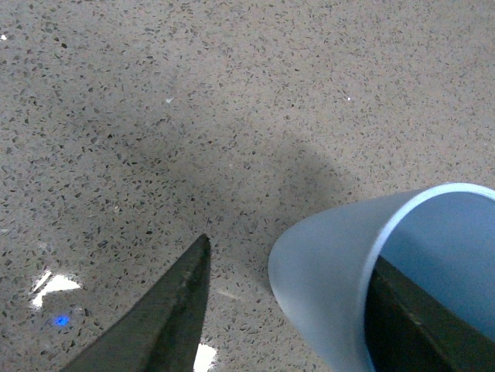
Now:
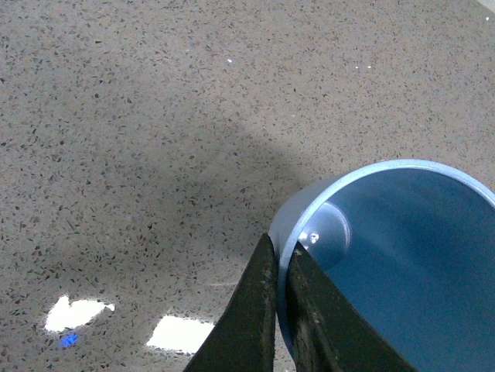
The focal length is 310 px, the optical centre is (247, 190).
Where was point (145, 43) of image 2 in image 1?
[334, 81]
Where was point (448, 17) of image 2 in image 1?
out of view
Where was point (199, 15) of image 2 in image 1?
[377, 67]
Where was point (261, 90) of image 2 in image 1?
[413, 146]
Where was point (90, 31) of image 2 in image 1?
[294, 59]
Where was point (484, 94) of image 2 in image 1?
out of view
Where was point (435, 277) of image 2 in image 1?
out of view
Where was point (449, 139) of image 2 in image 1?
out of view
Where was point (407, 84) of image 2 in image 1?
out of view
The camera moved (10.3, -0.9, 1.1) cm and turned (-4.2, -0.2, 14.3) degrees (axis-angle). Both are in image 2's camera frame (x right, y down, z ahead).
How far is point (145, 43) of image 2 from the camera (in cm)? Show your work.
Same point in image 1: (334, 81)
Lens distortion: small
With the camera's turn undone = (334, 81) rotated by (4.2, 0.2, -14.3) degrees = (304, 36)
Parallax in x = 304 − 145 = 159 px
Pixels from centre = 304 − 247 = 57 px
Depth = (focal length × move right − pixels from centre × move ahead) ÷ parallax = (310 × 10.3 − 57 × 1.1) ÷ 159 = (3193 − 62.7) ÷ 159 = 3130.3 ÷ 159 = 19.7 cm
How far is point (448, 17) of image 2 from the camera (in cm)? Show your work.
Same point in image 1: out of view, so can't triangulate
Depth ≈ 30.6 cm
